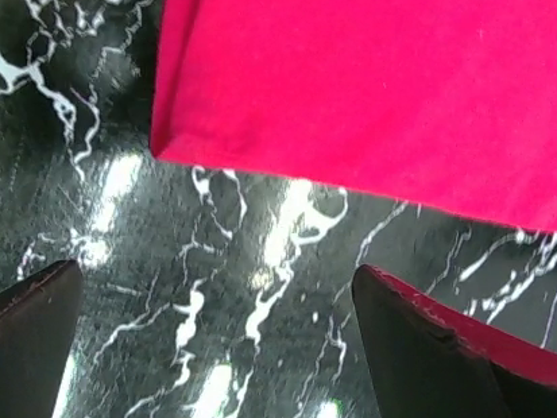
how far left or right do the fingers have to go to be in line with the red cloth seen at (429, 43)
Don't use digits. Right: eighty-three millimetres
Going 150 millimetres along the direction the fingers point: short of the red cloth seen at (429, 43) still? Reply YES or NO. NO
